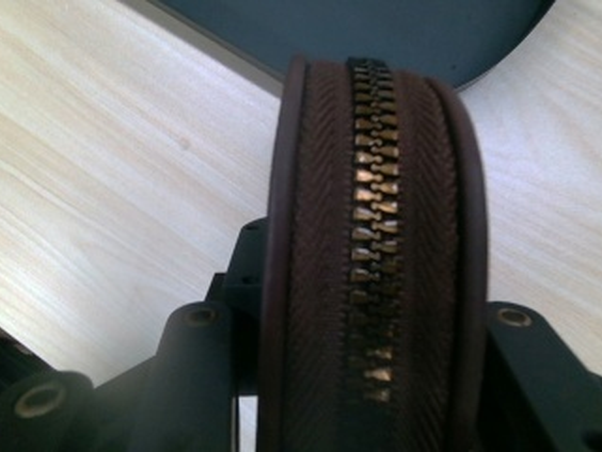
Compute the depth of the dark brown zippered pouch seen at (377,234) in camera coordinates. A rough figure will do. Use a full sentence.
Relative to the camera, the dark brown zippered pouch seen at (377,234) sits at a depth of 6 centimeters.
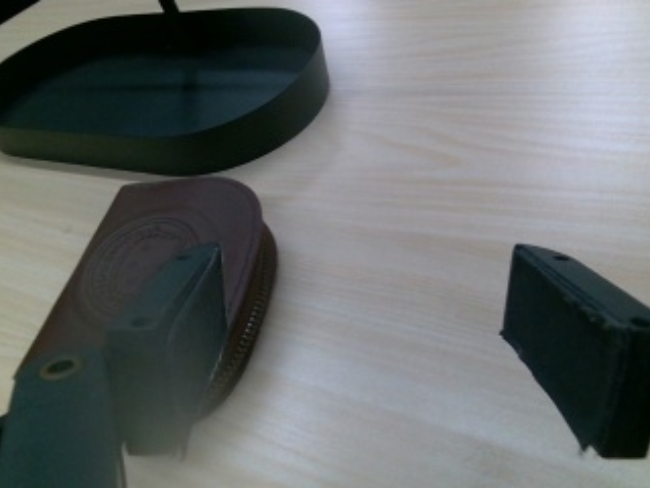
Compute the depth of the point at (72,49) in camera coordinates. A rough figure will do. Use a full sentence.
Relative to the camera, the point at (72,49) sits at a depth of 40 centimeters.
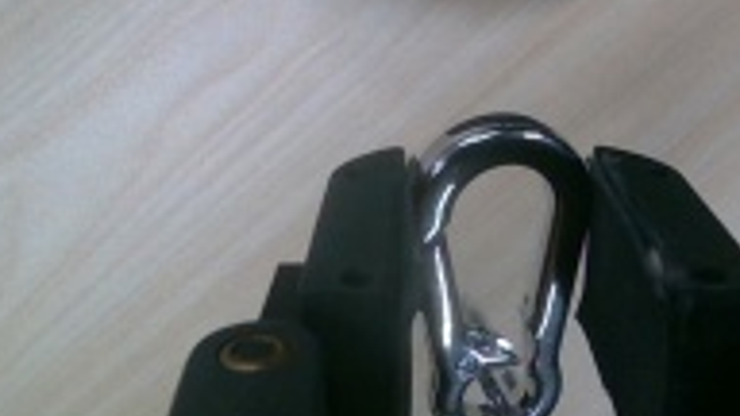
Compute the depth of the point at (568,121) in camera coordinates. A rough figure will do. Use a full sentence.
Relative to the camera, the point at (568,121) sits at a depth of 23 centimeters.
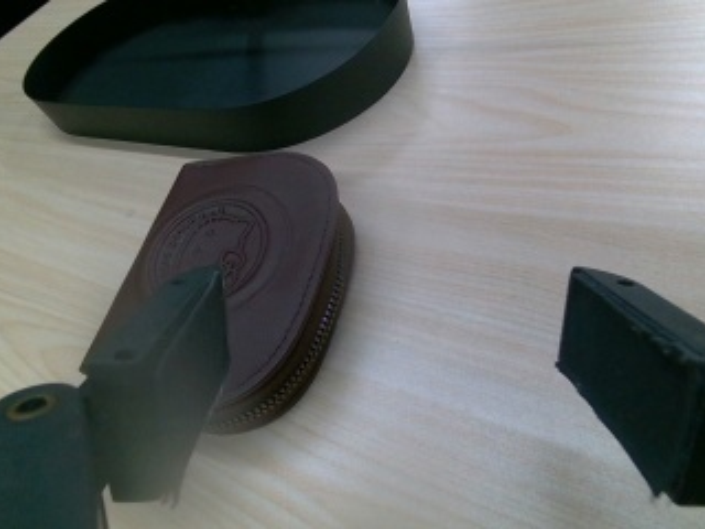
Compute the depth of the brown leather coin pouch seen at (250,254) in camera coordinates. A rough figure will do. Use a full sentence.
Relative to the camera, the brown leather coin pouch seen at (250,254) sits at a depth of 17 centimeters.
